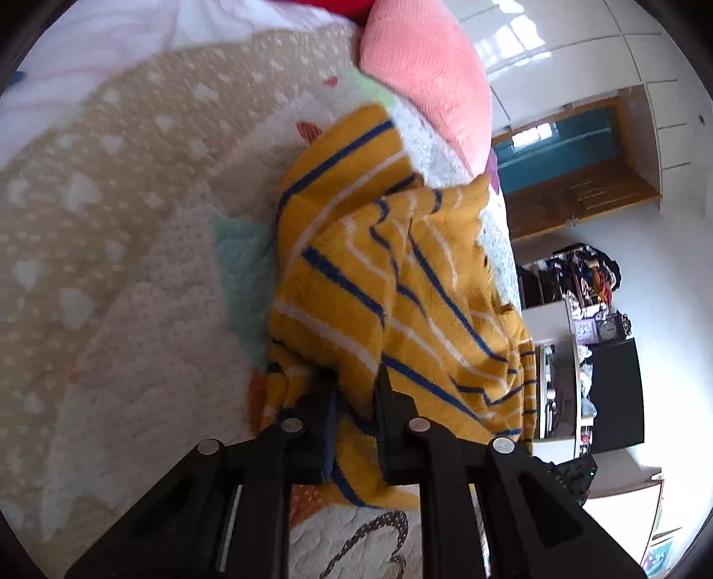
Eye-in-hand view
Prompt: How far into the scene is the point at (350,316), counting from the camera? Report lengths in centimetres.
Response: about 10.9 centimetres

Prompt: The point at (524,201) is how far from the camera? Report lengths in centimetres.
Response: about 245.8 centimetres

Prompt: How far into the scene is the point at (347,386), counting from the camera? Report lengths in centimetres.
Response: about 10.5 centimetres

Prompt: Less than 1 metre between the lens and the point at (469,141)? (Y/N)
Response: Y

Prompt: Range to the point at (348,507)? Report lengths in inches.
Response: about 5.3 inches

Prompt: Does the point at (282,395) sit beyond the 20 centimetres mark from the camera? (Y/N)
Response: N

